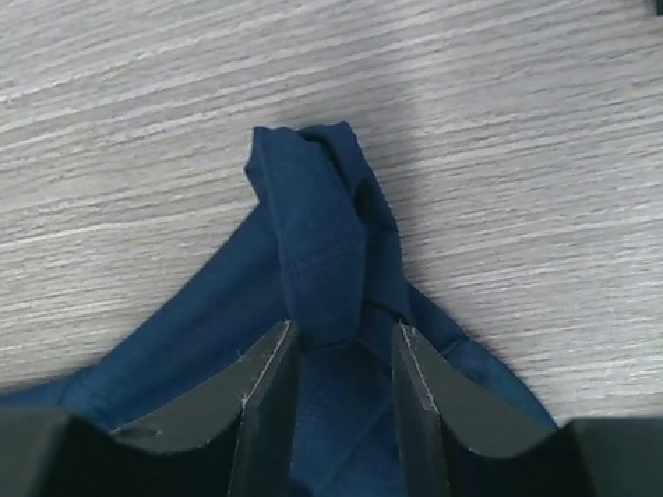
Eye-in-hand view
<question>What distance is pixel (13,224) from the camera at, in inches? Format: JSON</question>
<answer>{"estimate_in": 8.7}</answer>
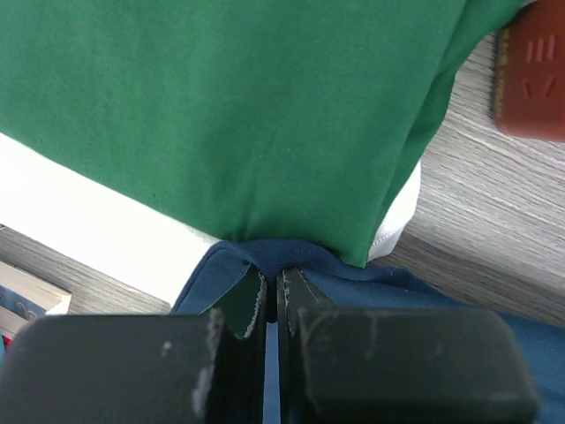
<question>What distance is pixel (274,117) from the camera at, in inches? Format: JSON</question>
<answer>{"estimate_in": 5.9}</answer>
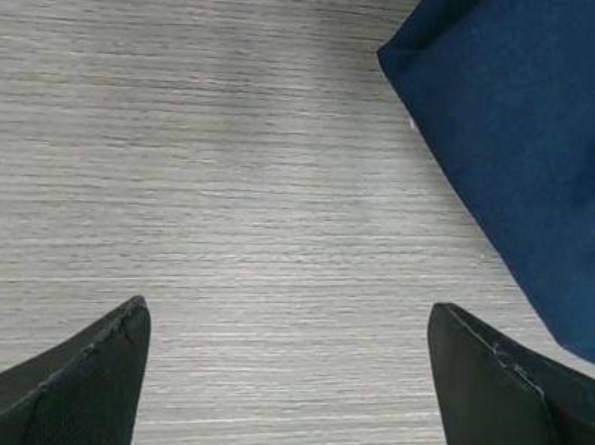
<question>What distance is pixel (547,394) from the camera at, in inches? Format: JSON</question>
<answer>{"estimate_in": 3.4}</answer>
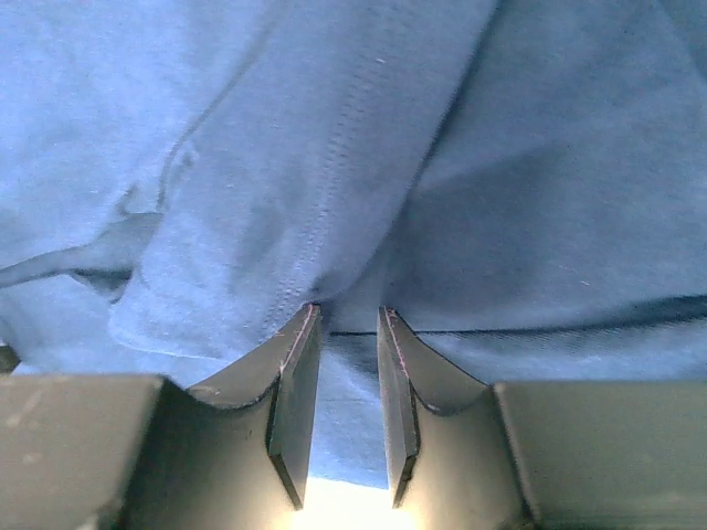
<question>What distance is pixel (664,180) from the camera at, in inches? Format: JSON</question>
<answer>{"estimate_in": 4.2}</answer>
